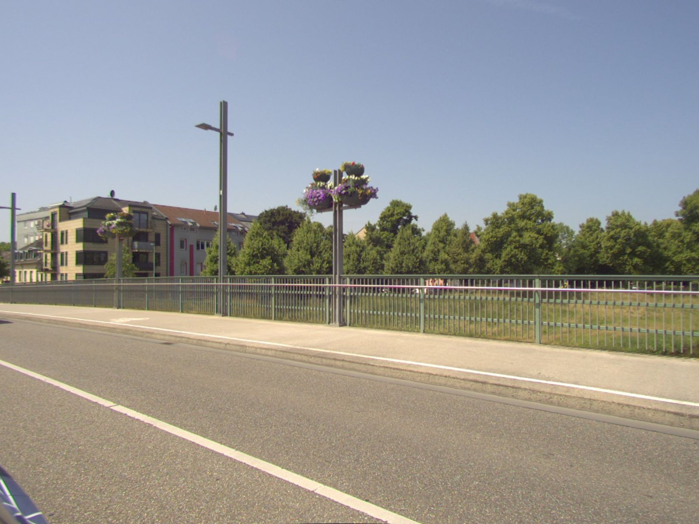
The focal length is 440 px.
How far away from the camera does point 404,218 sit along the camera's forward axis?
7294cm

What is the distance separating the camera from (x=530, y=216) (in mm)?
73278

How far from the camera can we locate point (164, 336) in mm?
10297

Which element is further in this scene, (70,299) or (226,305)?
(70,299)

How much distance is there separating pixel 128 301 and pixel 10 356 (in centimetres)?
1020

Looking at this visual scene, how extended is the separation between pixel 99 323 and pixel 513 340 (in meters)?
44.0

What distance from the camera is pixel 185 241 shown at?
62306mm

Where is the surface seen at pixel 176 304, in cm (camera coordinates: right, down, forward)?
(-638, 153, 1598)

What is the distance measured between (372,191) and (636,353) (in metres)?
41.0

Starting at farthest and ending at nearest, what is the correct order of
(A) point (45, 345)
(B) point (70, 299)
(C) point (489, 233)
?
(C) point (489, 233), (B) point (70, 299), (A) point (45, 345)

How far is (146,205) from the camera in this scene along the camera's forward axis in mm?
63406

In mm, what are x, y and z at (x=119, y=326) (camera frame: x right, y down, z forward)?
(-6640, 1818, 12540)

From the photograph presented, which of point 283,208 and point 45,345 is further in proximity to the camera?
point 283,208

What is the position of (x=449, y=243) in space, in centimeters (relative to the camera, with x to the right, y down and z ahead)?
(1694, -307, 7383)

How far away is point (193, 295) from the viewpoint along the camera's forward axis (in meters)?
15.3

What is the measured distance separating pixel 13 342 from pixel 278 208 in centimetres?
5380

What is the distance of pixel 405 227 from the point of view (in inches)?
2844

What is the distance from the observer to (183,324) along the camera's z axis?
12.9 metres

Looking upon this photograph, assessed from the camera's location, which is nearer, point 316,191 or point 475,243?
point 316,191

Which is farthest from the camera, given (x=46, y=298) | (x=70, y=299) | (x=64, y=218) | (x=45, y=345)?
(x=64, y=218)

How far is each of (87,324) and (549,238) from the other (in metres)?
73.4

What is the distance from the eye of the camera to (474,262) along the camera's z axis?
65.1m

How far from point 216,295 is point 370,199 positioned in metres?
6.76
